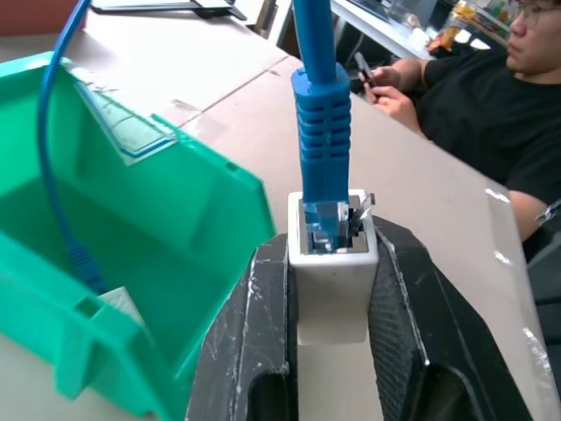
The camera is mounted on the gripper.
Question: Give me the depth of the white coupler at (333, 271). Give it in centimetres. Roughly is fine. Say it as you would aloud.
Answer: Eight centimetres

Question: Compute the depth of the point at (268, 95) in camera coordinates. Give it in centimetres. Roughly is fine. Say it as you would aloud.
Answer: Fifty-one centimetres

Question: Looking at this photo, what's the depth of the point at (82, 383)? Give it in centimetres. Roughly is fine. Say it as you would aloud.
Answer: Eighteen centimetres

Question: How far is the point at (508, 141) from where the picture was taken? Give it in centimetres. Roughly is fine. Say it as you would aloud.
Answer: Eighty-one centimetres

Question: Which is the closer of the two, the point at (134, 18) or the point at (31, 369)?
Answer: The point at (31, 369)

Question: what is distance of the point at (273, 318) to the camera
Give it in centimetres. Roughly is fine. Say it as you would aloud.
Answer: Six centimetres

